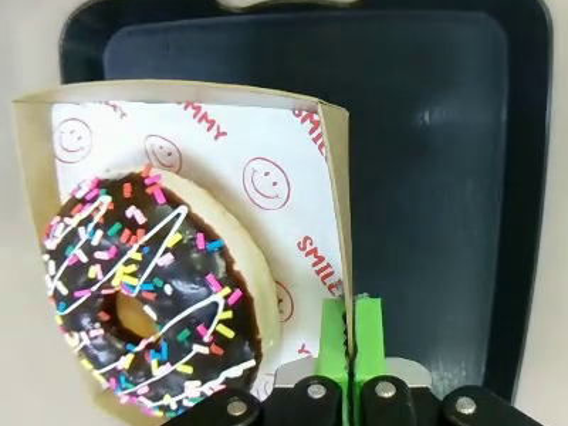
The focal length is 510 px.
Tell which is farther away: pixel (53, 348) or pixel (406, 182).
Pixel (53, 348).

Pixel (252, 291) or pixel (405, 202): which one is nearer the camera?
Pixel (252, 291).

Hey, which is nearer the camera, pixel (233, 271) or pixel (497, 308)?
Pixel (233, 271).

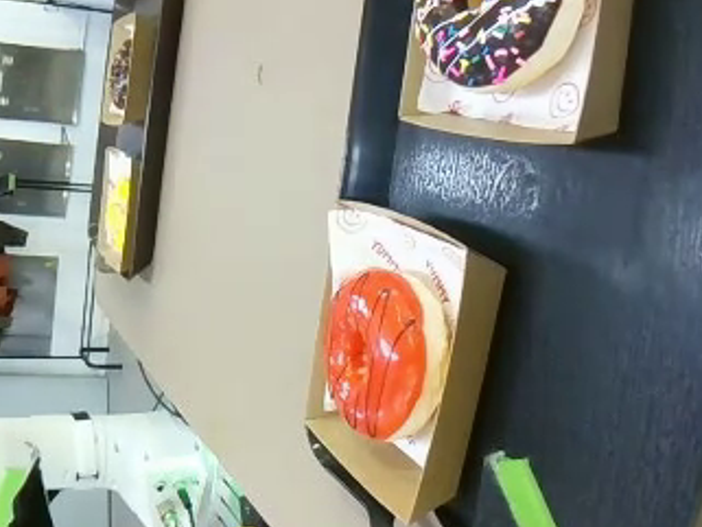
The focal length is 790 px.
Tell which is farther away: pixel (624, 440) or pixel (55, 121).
Pixel (55, 121).

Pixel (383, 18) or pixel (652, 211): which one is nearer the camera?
Pixel (652, 211).

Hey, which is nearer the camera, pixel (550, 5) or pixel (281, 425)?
Pixel (550, 5).

